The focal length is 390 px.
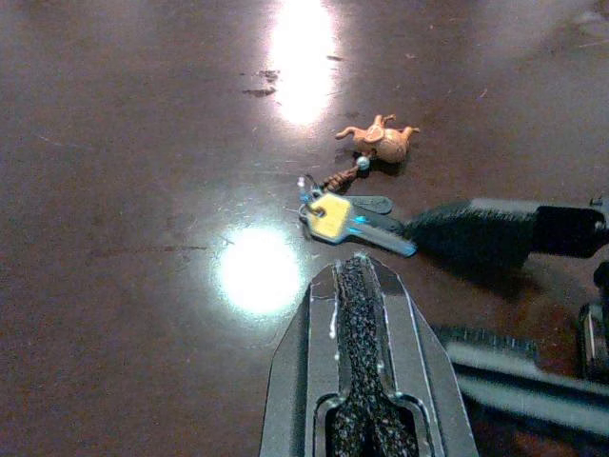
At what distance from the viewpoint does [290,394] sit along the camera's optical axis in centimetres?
6.7

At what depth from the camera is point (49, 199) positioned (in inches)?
7.10

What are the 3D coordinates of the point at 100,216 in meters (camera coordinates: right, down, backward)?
(-0.096, -0.005, -0.178)

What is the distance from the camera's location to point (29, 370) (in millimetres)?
139

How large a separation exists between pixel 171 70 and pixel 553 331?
0.799ft

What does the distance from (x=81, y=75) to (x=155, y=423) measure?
0.660 feet

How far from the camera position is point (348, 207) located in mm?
186

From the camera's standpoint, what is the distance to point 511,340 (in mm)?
117

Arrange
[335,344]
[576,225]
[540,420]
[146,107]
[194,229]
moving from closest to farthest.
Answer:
[335,344], [540,420], [576,225], [194,229], [146,107]

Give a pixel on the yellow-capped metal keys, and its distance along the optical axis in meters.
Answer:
[346, 219], 0.183 meters

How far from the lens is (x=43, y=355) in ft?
0.467

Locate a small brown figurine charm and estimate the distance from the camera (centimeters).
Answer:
[381, 140], 19.6 centimeters

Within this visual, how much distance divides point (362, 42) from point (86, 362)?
9.76 inches

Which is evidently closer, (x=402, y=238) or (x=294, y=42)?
(x=402, y=238)

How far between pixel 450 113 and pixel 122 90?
19.3 centimetres

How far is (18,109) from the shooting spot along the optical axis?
21.0 cm

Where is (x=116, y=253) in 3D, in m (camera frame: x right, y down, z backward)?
(-0.084, 0.011, -0.168)

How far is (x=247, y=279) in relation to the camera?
16.5cm

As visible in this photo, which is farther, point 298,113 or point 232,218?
point 298,113
